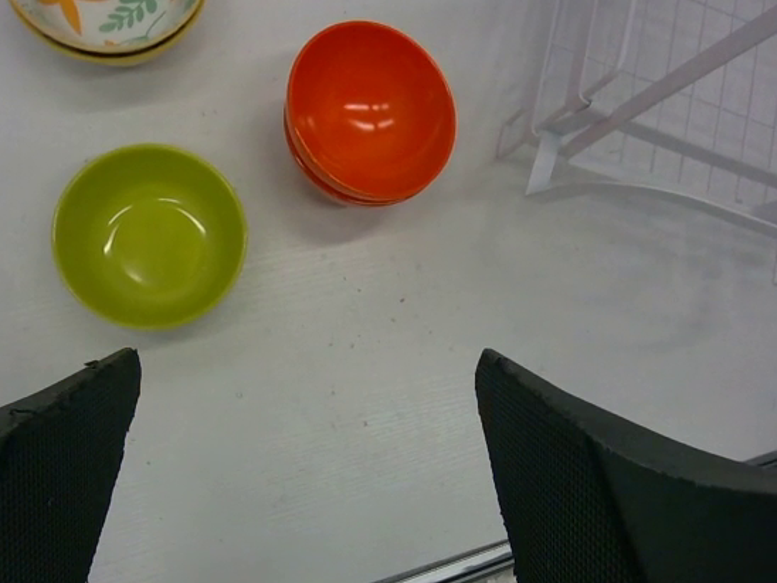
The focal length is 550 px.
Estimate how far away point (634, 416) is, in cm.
44.1
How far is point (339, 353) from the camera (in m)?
0.397
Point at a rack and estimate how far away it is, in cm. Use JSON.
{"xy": [652, 94], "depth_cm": 29.8}
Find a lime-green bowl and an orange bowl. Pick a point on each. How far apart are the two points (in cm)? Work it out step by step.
Lime-green bowl: pixel (148, 224), depth ≈ 36.7 cm
Orange bowl: pixel (369, 104), depth ≈ 37.9 cm
Gap across the image ≈ 17.0 cm
Depth gap = 37.9 − 36.7 = 1.2 cm
Straight-line distance = √(gap across the image² + depth gap²) = √(17.0² + 1.2²) = 17.0 cm
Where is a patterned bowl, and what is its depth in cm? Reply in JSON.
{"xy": [114, 2], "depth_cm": 37.2}
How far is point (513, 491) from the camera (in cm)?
12.0
